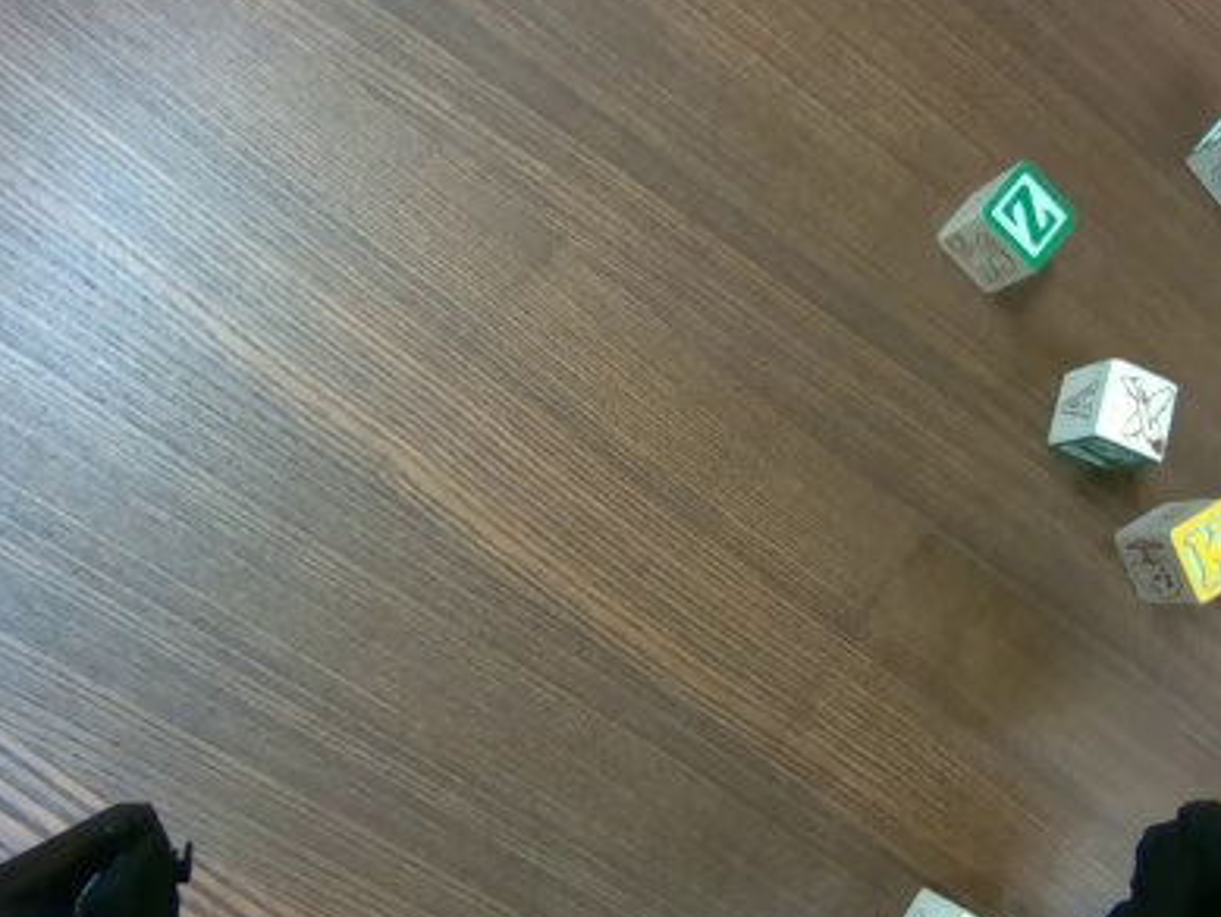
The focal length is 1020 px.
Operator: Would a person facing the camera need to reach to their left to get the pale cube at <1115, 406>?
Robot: Yes
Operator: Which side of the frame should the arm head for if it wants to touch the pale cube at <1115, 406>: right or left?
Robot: Right
